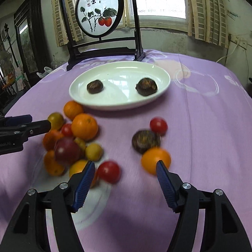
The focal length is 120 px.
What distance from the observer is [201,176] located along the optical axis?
0.433ft

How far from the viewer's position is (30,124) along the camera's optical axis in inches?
4.58

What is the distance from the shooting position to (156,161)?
0.133 m

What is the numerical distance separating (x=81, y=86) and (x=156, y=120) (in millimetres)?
235

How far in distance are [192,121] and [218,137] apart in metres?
0.060

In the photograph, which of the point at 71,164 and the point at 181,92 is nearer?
the point at 71,164

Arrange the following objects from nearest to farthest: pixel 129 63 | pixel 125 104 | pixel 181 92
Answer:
pixel 125 104 → pixel 181 92 → pixel 129 63

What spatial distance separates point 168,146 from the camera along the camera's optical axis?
0.577ft

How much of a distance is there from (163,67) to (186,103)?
0.191 meters

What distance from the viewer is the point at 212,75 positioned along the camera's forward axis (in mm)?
309

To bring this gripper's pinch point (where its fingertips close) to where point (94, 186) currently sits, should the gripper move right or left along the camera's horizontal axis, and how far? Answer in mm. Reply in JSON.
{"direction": "left", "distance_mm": 44}

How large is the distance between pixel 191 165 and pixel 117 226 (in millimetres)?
130

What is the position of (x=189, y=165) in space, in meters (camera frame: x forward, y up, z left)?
(0.149, -0.056, -0.091)

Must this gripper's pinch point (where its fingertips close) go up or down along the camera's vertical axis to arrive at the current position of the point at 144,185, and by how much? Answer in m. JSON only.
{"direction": "down", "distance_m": 0.034}

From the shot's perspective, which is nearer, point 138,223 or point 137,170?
point 138,223

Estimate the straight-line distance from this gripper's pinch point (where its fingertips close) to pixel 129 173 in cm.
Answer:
3.5

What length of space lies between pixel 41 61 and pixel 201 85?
66.66 inches

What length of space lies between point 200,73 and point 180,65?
0.077 metres

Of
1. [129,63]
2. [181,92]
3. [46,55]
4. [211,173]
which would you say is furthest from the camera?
[46,55]

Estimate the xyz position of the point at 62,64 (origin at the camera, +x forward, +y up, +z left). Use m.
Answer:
(1.237, 0.813, 0.820)

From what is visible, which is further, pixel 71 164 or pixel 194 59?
pixel 194 59

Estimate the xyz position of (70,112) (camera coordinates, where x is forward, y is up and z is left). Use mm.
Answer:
(216, 28, 110)

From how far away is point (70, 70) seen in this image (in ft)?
1.547

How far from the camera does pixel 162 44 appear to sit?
829mm

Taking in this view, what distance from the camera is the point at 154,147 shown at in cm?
14.9

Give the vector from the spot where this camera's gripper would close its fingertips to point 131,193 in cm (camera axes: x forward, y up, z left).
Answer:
(0.7, -4.3, -0.6)

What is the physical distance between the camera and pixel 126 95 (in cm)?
26.7
